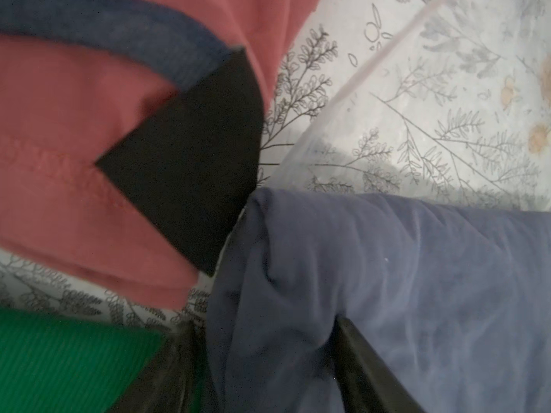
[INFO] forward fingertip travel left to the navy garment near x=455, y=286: 2.5 centimetres.
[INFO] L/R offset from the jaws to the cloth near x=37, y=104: Left: 5.3 centimetres.
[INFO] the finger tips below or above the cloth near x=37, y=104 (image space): Below.
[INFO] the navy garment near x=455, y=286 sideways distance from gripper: Right: 9.1 centimetres.
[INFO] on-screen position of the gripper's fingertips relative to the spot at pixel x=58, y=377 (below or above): Above.
